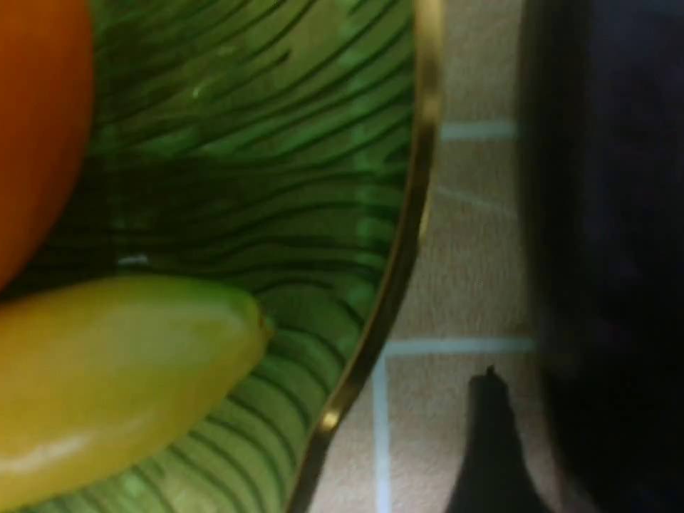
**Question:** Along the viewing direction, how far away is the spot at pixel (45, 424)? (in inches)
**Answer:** Approx. 3 in.

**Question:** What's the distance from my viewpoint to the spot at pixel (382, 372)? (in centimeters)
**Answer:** Approx. 13 cm.

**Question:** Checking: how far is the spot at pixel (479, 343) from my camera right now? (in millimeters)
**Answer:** Approx. 127 mm.

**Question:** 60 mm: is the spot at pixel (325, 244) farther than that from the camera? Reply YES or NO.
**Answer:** YES.

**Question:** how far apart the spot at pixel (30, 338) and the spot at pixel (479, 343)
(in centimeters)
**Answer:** Approx. 8 cm.

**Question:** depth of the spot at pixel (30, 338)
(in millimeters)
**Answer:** Approx. 88 mm.

